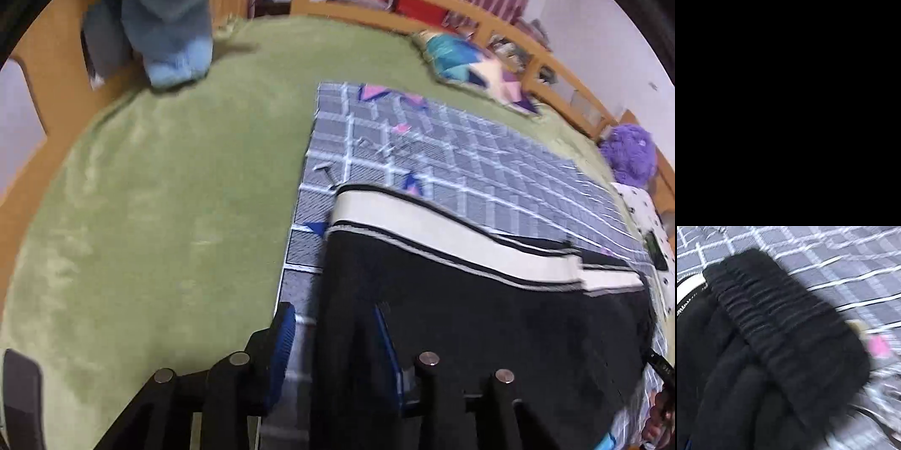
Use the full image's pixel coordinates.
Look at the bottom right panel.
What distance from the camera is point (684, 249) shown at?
332mm

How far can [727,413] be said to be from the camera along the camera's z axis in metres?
0.097

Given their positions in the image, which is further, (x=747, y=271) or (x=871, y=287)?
(x=871, y=287)

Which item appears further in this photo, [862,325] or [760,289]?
[862,325]

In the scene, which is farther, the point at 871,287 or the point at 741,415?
the point at 871,287

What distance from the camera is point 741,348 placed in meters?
0.117

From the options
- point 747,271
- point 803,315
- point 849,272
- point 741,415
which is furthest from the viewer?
point 849,272

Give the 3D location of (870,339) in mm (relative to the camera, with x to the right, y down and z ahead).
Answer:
(68, -1, 184)

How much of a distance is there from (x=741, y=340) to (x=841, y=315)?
56mm

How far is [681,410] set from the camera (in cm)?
12.6

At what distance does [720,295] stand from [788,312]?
0.045 meters

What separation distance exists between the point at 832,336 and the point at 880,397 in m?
0.064

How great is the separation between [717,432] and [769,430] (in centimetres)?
2.5

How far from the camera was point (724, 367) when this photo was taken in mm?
111

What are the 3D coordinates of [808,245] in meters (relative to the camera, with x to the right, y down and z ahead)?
(0.032, -0.126, 0.295)

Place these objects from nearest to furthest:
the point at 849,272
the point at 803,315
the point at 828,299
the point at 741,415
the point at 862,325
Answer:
the point at 741,415
the point at 803,315
the point at 862,325
the point at 828,299
the point at 849,272

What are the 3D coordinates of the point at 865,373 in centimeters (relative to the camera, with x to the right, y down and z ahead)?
(3.8, 1.6, 11.0)

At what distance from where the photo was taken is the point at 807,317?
0.122 m

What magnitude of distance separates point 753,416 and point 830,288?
172mm

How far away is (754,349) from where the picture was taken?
0.113 metres

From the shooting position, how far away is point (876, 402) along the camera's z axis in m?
0.143

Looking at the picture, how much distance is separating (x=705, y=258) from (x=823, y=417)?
0.272 meters

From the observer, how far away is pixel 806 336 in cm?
11.5
